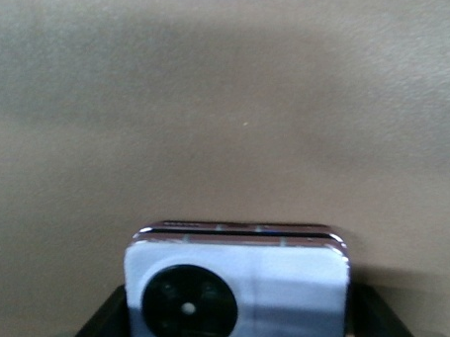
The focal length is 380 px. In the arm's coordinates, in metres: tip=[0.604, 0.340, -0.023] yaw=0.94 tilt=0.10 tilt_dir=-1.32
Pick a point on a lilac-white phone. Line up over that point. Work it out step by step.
Lilac-white phone: at (253, 307)
Where the gripper would land: (250, 289)
Gap right in the picture ~ 0.005 m
Gap up in the picture ~ 0.015 m, ignoring height (the point only appears below the landing spot because of the viewpoint)
Picture right, in the arm's axes = (cos(yaw), sin(yaw)) = (cos(0.94), sin(0.94)) = (0.590, 0.808)
Picture up, in the arm's axes = (-sin(yaw), cos(yaw)) = (-0.808, 0.590)
Move = gap right * picture right + gap up * picture up = 0.005 * (0.590, 0.808) + 0.015 * (-0.808, 0.590) = (-0.009, 0.013) m
Goal = tip + move = (0.604, 0.340) + (-0.009, 0.013) = (0.595, 0.353) m
Distance to move = sqrt((-0.009)**2 + 0.013**2) = 0.016 m
Lined up before moving (within 0.02 m)? 0.016 < 0.02, so yes
